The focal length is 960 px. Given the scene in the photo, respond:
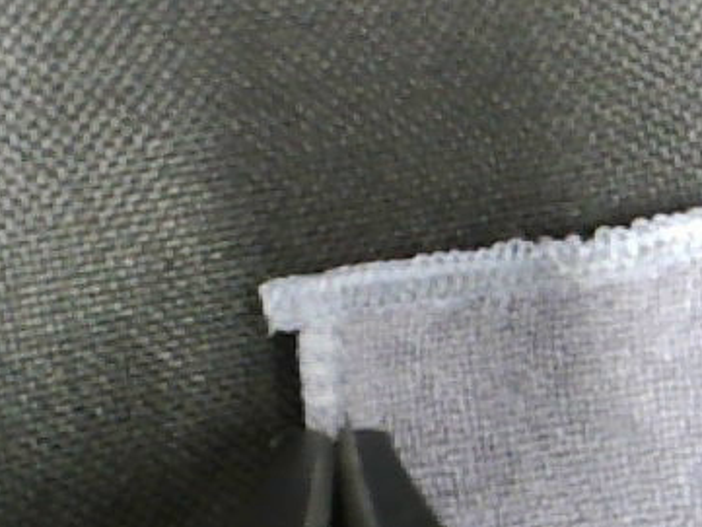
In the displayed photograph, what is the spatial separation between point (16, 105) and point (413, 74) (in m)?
0.05

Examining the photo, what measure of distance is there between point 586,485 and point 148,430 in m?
0.06

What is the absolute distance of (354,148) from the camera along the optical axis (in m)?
0.13

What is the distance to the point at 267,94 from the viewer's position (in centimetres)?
12.9

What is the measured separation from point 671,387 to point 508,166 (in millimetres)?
37

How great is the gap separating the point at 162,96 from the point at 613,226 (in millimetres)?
64

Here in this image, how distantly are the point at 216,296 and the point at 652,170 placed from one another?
62 millimetres

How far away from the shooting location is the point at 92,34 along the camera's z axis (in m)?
0.13

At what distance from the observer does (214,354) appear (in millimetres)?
127

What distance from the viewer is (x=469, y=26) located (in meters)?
0.13

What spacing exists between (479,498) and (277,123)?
5.7 cm

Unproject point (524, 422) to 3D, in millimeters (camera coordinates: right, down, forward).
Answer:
(23, 22, 131)

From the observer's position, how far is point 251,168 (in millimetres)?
128

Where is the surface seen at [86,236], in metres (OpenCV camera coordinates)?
(-0.035, -0.004, 0.126)

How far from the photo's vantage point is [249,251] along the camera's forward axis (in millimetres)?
128

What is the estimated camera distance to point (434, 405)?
0.426 ft

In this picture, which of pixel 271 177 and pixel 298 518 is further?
pixel 271 177

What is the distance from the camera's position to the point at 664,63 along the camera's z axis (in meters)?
0.13

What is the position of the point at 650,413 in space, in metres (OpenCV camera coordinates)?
(0.041, 0.020, 0.132)

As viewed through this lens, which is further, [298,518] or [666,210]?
[666,210]

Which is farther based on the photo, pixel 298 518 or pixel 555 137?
pixel 555 137
